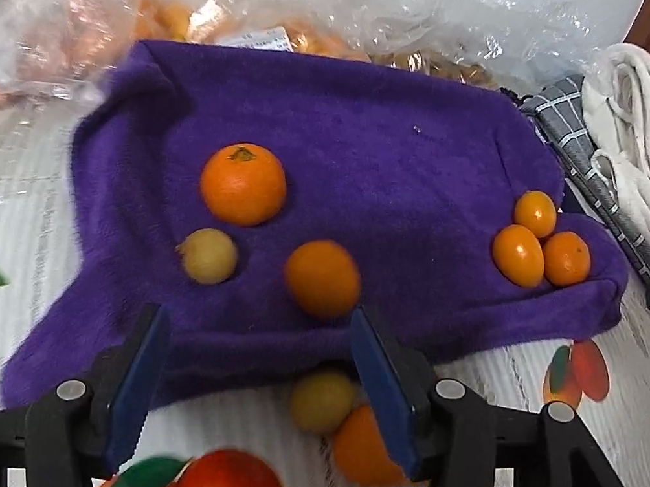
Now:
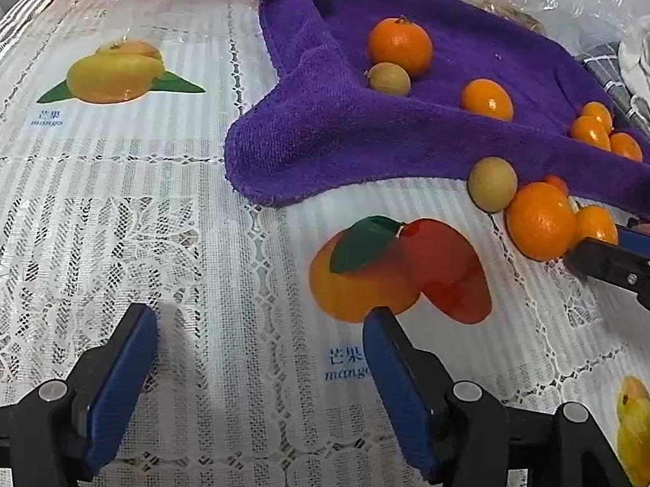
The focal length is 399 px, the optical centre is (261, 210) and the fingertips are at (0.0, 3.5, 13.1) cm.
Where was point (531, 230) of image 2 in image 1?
[354, 464]
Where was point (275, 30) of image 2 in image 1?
[84, 186]
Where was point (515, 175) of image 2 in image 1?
[349, 392]
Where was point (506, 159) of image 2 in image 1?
[346, 364]
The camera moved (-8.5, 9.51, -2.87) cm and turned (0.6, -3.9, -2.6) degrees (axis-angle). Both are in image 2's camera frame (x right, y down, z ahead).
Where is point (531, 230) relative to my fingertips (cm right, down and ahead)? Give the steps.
Match in image 1: (354, 464)
Lens distortion: too large to triangulate
Depth by eye ~ 15.3 cm
Right of the camera ~ 12.5 cm
Down from the camera ~ 0.9 cm
From the fingertips = (right, down, depth) - fingertips = (12.5, 0.9, 15.3) - (0.0, 3.5, 13.1) = (12.5, -2.6, 2.2) cm
Between the fingers? no
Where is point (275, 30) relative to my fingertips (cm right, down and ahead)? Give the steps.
Match in image 1: (84, 186)
Lens distortion: too large to triangulate
Depth by eye ~ 22.1 cm
Right of the camera ~ 0.9 cm
Down from the camera ~ -10.8 cm
From the fingertips = (right, down, depth) - fingertips = (0.9, -10.8, 22.1) - (0.0, 3.5, 13.1) = (0.9, -14.3, 9.0) cm
Between the fingers? no
